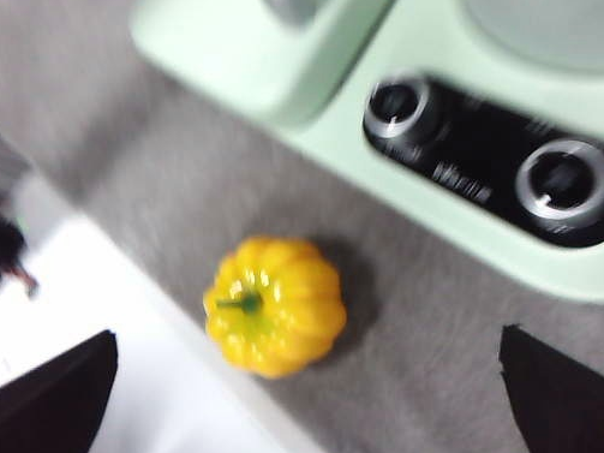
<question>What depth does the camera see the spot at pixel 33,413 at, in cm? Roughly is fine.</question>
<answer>About 9 cm.</answer>
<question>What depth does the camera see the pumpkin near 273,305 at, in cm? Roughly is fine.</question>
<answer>About 30 cm.</answer>
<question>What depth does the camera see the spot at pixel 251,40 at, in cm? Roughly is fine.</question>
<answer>About 30 cm.</answer>
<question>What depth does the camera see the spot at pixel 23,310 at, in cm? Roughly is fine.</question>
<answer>About 49 cm.</answer>
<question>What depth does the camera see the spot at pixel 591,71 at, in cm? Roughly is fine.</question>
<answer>About 23 cm.</answer>
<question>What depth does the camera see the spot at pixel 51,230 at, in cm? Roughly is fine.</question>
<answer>About 50 cm.</answer>
